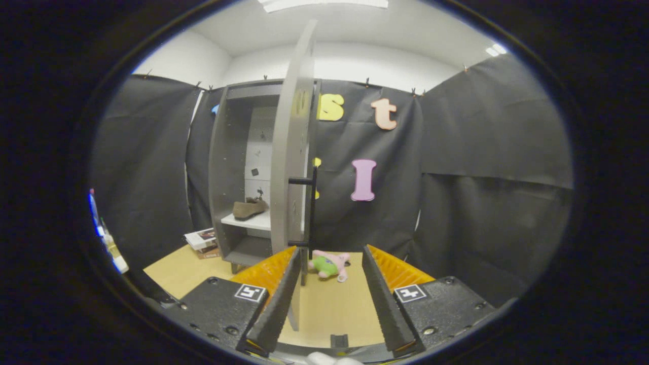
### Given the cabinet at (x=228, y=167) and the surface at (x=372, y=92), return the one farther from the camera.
The surface at (x=372, y=92)

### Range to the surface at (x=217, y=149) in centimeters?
52.3 centimeters

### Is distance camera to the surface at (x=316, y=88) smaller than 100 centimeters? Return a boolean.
True

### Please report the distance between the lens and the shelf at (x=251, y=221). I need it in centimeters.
62.1 centimeters

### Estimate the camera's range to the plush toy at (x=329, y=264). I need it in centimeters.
74.0 centimeters

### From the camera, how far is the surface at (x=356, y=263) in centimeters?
92.8 centimeters

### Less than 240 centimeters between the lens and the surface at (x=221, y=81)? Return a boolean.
True

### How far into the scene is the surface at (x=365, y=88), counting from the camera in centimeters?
103.3 centimeters

